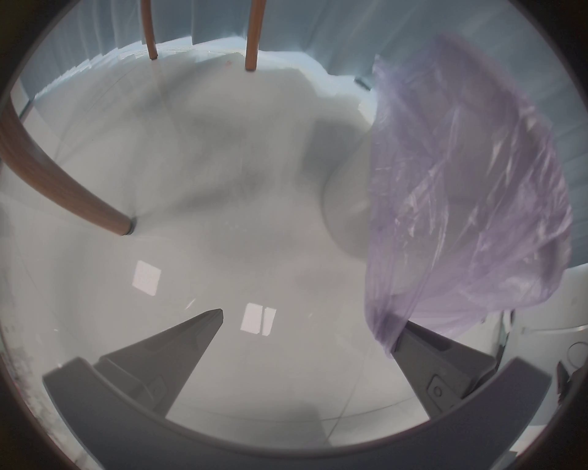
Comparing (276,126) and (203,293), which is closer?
(203,293)

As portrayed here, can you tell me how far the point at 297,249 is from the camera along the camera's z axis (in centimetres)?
21.9

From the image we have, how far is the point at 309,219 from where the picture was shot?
9.14 inches

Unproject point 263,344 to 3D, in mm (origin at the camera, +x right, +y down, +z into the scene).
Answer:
(-41, 145, 184)

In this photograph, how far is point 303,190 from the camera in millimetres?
238

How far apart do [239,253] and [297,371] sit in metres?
0.189

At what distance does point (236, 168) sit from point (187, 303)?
0.645ft

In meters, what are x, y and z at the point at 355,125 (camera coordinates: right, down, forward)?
(0.143, -0.255, 0.308)

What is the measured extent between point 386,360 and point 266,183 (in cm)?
38.3

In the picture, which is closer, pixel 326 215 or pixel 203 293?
pixel 203 293

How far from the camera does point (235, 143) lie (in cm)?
22.0

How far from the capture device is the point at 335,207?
0.247 metres

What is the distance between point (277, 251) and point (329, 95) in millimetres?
394

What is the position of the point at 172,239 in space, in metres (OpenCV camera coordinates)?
(-0.158, 0.005, 0.175)

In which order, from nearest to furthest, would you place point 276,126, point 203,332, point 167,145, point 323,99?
1. point 203,332
2. point 167,145
3. point 276,126
4. point 323,99

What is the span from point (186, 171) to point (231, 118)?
125 mm

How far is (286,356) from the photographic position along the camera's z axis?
18.8 centimetres

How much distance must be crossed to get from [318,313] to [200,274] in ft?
0.550

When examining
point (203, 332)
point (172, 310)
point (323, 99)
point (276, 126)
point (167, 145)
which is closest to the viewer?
point (203, 332)

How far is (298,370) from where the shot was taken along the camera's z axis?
0.188 m

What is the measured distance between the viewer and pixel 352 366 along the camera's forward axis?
21.0 cm

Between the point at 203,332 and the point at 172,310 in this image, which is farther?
the point at 172,310

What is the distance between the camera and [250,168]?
22.1cm
